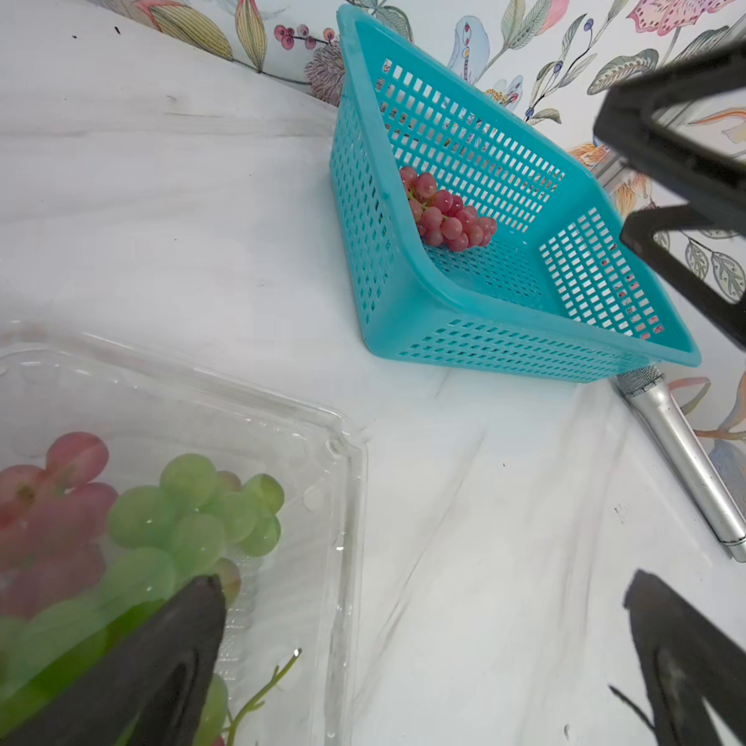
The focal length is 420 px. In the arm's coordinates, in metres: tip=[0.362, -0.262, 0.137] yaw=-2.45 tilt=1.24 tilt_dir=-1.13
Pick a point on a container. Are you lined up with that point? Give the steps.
Container: pixel (29, 382)
Spot straight below the gripper: (255, 659)
Offset right in the picture ≈ -0.117 m
Offset up in the picture ≈ 0.083 m
Picture right, in the arm's axes = (cos(yaw), sin(yaw)) = (cos(-2.45), sin(-2.45)) = (-0.770, -0.638)
Picture up, in the arm's axes = (-sin(yaw), cos(yaw)) = (0.638, -0.770)
Move = offset right × picture right + offset up × picture up = -0.117 × (-0.770, -0.638) + 0.083 × (0.638, -0.770) = (0.143, 0.011) m
Target = tip + move = (0.362, -0.262) + (0.143, 0.011) = (0.505, -0.251) m
Distance to move = √(0.143² + 0.011²) = 0.143 m
Lined up (within 0.02 m)? 0.143 ≥ 0.02, so no
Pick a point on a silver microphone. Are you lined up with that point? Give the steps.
Silver microphone: pixel (642, 386)
Spot straight below the gripper: (255, 659)
Offset right in the picture ≈ 0.356 m
Offset up in the picture ≈ 0.259 m
Picture right, in the arm's axes = (cos(yaw), sin(yaw)) = (cos(-2.45), sin(-2.45)) = (-0.770, -0.638)
Picture up, in the arm's axes = (-sin(yaw), cos(yaw)) = (0.638, -0.770)
Move = offset right × picture right + offset up × picture up = 0.356 × (-0.770, -0.638) + 0.259 × (0.638, -0.770) = (-0.109, -0.427) m
Target = tip + move = (0.362, -0.262) + (-0.109, -0.427) = (0.253, -0.689) m
Distance to move = √((-0.109)² + (-0.427)²) = 0.441 m
Lined up (within 0.02 m)? 0.441 ≥ 0.02, so no
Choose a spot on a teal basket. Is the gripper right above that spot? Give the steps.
Teal basket: pixel (505, 314)
Spot straight below the gripper: (255, 659)
Offset right in the picture ≈ 0.062 m
Offset up in the picture ≈ 0.137 m
Picture right, in the arm's axes = (cos(yaw), sin(yaw)) = (cos(-2.45), sin(-2.45)) = (-0.770, -0.638)
Picture up, in the arm's axes = (-sin(yaw), cos(yaw)) = (0.638, -0.770)
Move = offset right × picture right + offset up × picture up = 0.062 × (-0.770, -0.638) + 0.137 × (0.638, -0.770) = (0.040, -0.145) m
Target = tip + move = (0.362, -0.262) + (0.040, -0.145) = (0.402, -0.407) m
Distance to move = √(0.040² + (-0.145)²) = 0.150 m
Lined up (within 0.02 m)? 0.150 ≥ 0.02, so no
